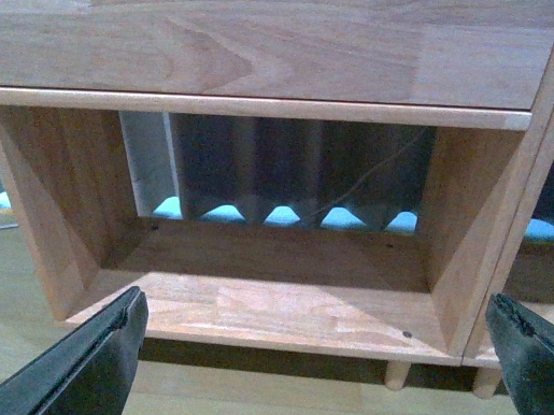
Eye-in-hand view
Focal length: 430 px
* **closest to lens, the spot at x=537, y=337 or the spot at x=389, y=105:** the spot at x=537, y=337
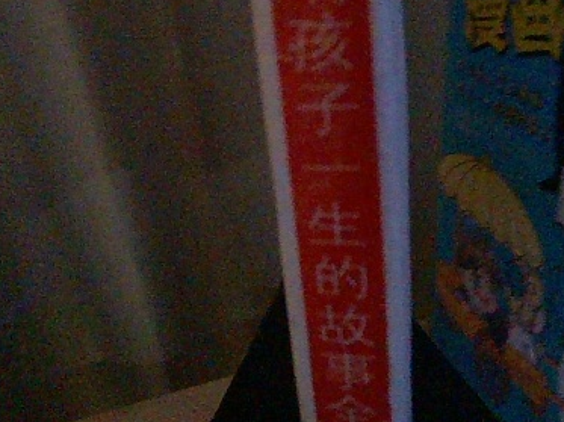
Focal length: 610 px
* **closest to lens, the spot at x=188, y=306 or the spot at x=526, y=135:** the spot at x=526, y=135
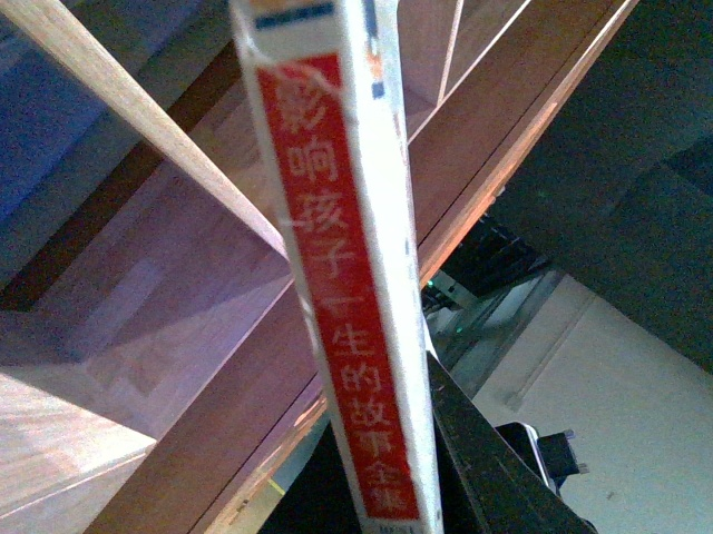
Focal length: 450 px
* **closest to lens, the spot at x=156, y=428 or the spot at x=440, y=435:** the spot at x=440, y=435
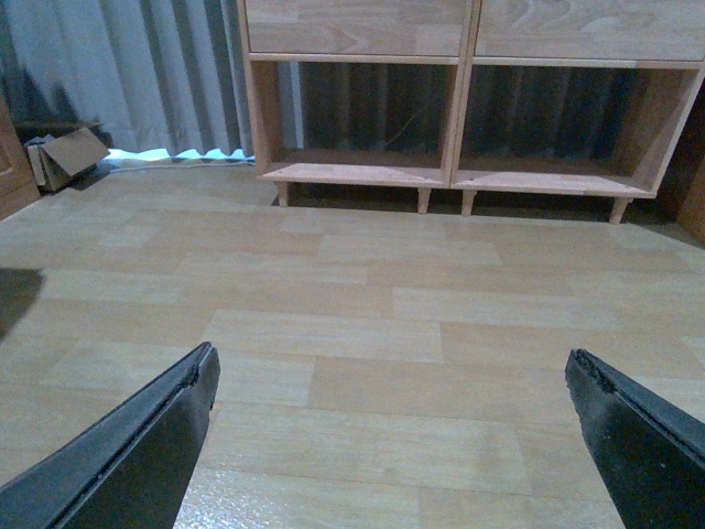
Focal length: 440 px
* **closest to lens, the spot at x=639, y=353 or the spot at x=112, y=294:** the spot at x=639, y=353
